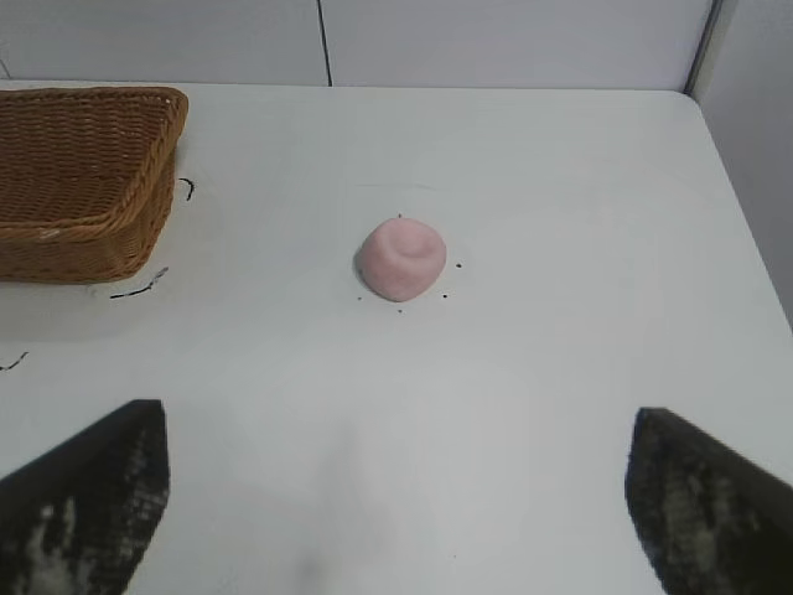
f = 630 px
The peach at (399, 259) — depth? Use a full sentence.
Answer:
Seen from the camera, the peach at (399, 259) lies at a depth of 0.469 meters.
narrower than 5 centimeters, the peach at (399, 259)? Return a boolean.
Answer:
False
